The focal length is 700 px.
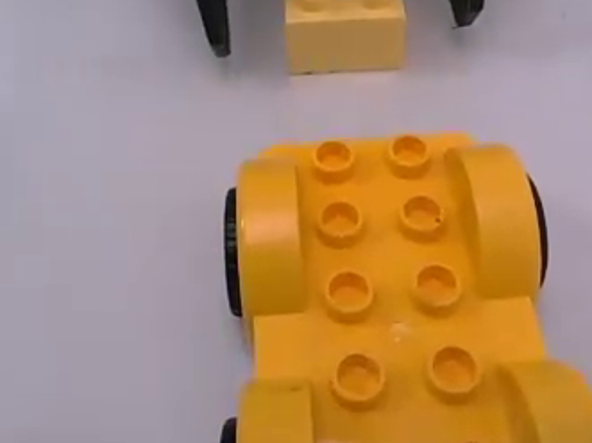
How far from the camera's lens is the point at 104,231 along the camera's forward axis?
168mm

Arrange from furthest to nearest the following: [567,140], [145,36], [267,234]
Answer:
[145,36] > [567,140] > [267,234]

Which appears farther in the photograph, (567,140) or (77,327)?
(567,140)

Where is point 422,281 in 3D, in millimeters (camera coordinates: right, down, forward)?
(24, 11, 132)

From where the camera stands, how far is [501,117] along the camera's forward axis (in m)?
0.18

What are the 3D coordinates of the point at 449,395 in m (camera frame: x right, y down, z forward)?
(0.025, 0.028, 0.117)

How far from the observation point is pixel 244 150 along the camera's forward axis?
18.0 centimetres

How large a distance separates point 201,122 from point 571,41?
0.357 ft

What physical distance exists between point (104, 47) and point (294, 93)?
61mm

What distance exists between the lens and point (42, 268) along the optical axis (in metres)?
0.16

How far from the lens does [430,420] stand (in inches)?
4.59

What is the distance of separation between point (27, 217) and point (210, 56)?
69 mm

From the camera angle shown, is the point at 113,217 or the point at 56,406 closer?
the point at 56,406

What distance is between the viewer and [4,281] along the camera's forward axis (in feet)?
0.53

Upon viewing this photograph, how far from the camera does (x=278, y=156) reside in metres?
0.15

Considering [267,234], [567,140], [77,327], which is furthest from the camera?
[567,140]

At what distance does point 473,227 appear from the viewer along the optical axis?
0.428 feet

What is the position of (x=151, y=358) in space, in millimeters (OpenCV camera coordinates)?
(-30, 28, 149)

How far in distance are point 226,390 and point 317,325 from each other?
2.8 centimetres

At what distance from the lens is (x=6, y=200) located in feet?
0.57

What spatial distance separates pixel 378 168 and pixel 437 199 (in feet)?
0.05

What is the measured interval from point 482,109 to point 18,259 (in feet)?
0.40

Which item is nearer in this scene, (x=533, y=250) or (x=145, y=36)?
(x=533, y=250)
